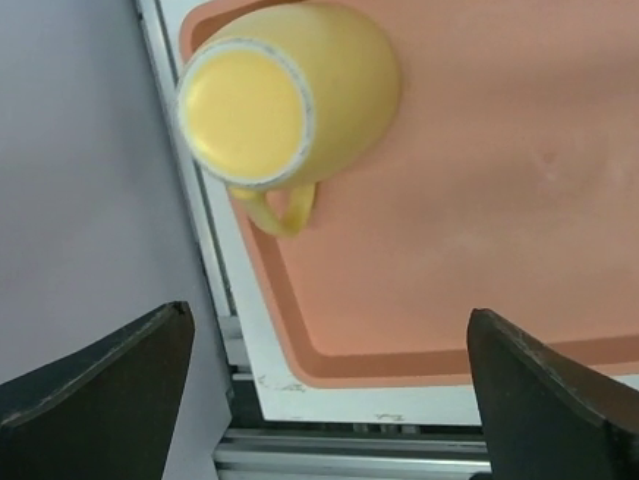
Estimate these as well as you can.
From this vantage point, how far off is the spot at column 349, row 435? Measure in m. 0.407
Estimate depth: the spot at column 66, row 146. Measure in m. 0.334
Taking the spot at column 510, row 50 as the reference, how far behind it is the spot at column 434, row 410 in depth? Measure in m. 0.092
